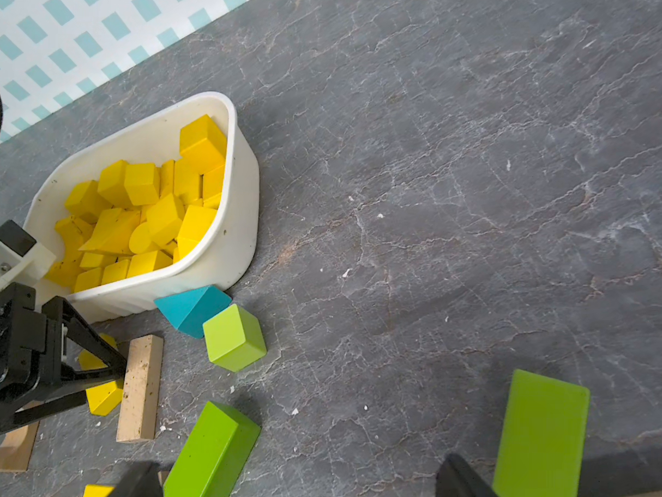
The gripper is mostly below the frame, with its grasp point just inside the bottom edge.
After going 10 cm forward, am I still short of the yellow block at (202, 139)?
A: No B: Yes
B
Along the gripper's pointing direction, how far is the fingertip plane from the raw tan plank at (136, 426)?
A: 60.1 cm B: 126.8 cm C: 28.5 cm D: 13.5 cm
D
Test item: indicate whether the green block at (547, 410) is located left or right of the gripper.
A: left B: right
B
Could you tell me the side and height adjustment to line the gripper up with the yellow block at (202, 139)?
A: 7.9 cm right; 4.9 cm up B: 7.9 cm left; 4.9 cm up C: 7.9 cm right; 4.9 cm down D: 7.9 cm left; 4.9 cm down
B
How much left-right adjustment before the fingers are lined up with the raw tan plank at (136, 426)?
A: 11.8 cm left B: 11.8 cm right
A
How far past the fingertips, in the pointing direction, is the green block at (547, 410)?
A: 20.7 cm B: 5.9 cm C: 11.1 cm
B
